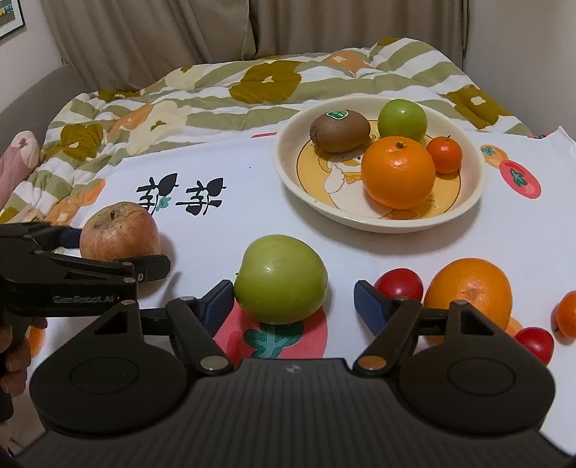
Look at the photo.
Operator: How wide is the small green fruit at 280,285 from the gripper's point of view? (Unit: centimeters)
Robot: 5.0 centimeters
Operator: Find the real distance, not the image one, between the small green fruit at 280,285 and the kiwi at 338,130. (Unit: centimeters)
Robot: 16.0 centimeters
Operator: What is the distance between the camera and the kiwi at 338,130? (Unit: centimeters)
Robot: 23.5 centimeters
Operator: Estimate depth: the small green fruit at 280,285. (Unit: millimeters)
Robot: 137 millimeters
